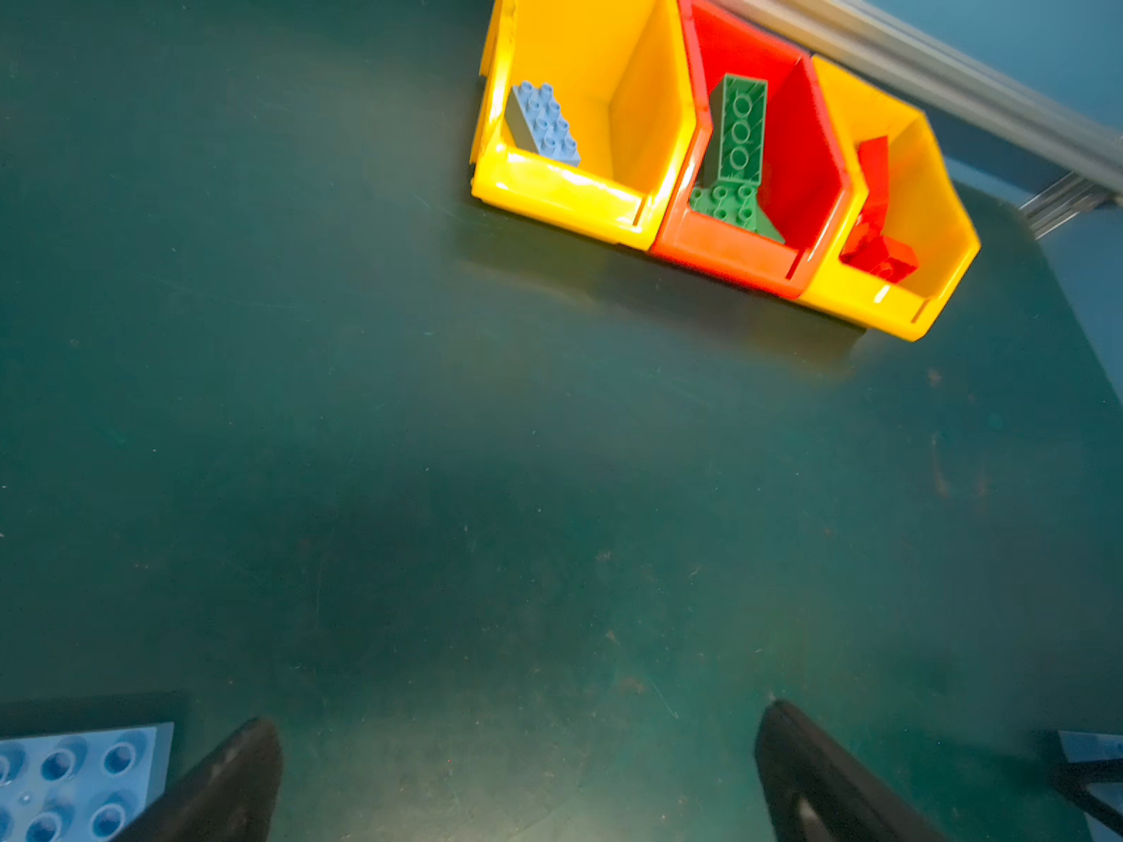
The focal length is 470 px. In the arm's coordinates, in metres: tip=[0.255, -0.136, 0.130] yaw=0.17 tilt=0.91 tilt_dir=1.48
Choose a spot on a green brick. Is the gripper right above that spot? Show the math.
Green brick: at (731, 162)
Going straight down, the gripper lands at: (410, 703)
Offset right in the picture ≈ 0.183 m
Offset up in the picture ≈ 0.305 m
Picture right, in the arm's axes = (cos(yaw), sin(yaw)) = (cos(0.17), sin(0.17)) = (0.986, 0.169)
Picture up, in the arm's axes = (-sin(yaw), cos(yaw)) = (-0.169, 0.986)
Move = offset right * picture right + offset up * picture up = 0.183 * (0.986, 0.169) + 0.305 * (-0.169, 0.986) = (0.129, 0.332) m
Goal = tip + move = (0.255, -0.136) + (0.129, 0.332) = (0.384, 0.196) m
Distance to move = sqrt(0.129^2 + 0.332^2) = 0.356 m
Lined up (within 0.02 m)? 0.356 >= 0.02, so no
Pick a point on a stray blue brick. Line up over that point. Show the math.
Stray blue brick: at (540, 130)
Going straight down, the gripper lands at: (410, 703)
Offset right in the picture ≈ 0.056 m
Offset up in the picture ≈ 0.321 m
Picture right, in the arm's axes = (cos(yaw), sin(yaw)) = (cos(0.17), sin(0.17)) = (0.986, 0.169)
Picture up, in the arm's axes = (-sin(yaw), cos(yaw)) = (-0.169, 0.986)
Move = offset right * picture right + offset up * picture up = 0.056 * (0.986, 0.169) + 0.321 * (-0.169, 0.986) = (0.001, 0.326) m
Goal = tip + move = (0.255, -0.136) + (0.001, 0.326) = (0.256, 0.190) m
Distance to move = sqrt(0.001^2 + 0.326^2) = 0.326 m
Lined up to begin with (within 0.02 m)? 0.326 >= 0.02, so no
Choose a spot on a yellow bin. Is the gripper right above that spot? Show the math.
Yellow bin: at (605, 50)
Going straight down, the gripper lands at: (410, 703)
Offset right in the picture ≈ 0.107 m
Offset up in the picture ≈ 0.410 m
Picture right, in the arm's axes = (cos(yaw), sin(yaw)) = (cos(0.17), sin(0.17)) = (0.986, 0.169)
Picture up, in the arm's axes = (-sin(yaw), cos(yaw)) = (-0.169, 0.986)
Move = offset right * picture right + offset up * picture up = 0.107 * (0.986, 0.169) + 0.410 * (-0.169, 0.986) = (0.036, 0.422) m
Goal = tip + move = (0.255, -0.136) + (0.036, 0.422) = (0.291, 0.286) m
Distance to move = sqrt(0.036^2 + 0.422^2) = 0.424 m
Lined up (within 0.02 m)? 0.424 >= 0.02, so no
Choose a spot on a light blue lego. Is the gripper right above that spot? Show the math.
Light blue lego: at (67, 787)
Going straight down, the gripper lands at: (410, 703)
Offset right in the picture ≈ -0.108 m
Offset up in the picture ≈ -0.019 m
Picture right, in the arm's axes = (cos(yaw), sin(yaw)) = (cos(0.17), sin(0.17)) = (0.986, 0.169)
Picture up, in the arm's axes = (-sin(yaw), cos(yaw)) = (-0.169, 0.986)
Move = offset right * picture right + offset up * picture up = -0.108 * (0.986, 0.169) + (-0.019) * (-0.169, 0.986) = (-0.103, -0.037) m
Goal = tip + move = (0.255, -0.136) + (-0.103, -0.037) = (0.152, -0.173) m
Distance to move = sqrt((-0.103)^2 + (-0.037)^2) = 0.109 m
Lined up (within 0.02 m)? 0.109 >= 0.02, so no
